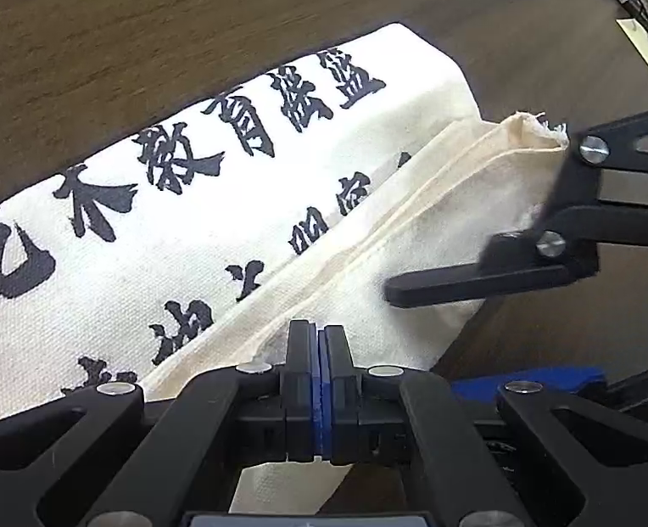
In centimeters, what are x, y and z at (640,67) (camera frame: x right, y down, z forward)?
(29.3, -17.1, 50.7)

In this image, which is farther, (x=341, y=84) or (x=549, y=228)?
(x=341, y=84)

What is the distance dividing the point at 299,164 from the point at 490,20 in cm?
22.4

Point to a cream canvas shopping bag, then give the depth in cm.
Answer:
(168, 232), 18.1 cm

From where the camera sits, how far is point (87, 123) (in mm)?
185

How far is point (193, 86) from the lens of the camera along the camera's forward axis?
215 millimetres

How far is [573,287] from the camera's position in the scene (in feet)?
0.95

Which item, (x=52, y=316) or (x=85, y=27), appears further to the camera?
(x=85, y=27)

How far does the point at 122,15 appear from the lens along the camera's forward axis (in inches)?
8.29

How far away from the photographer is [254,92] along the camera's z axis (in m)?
0.22

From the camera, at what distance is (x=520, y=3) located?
0.41 metres

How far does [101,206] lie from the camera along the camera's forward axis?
0.566ft

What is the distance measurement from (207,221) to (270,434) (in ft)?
0.34

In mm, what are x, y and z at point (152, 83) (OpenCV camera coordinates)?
(-59, -61, 205)

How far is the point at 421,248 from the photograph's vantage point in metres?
0.21

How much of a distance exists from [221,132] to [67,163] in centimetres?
5.4

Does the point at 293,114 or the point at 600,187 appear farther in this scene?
the point at 293,114

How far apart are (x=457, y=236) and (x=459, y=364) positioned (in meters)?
0.05
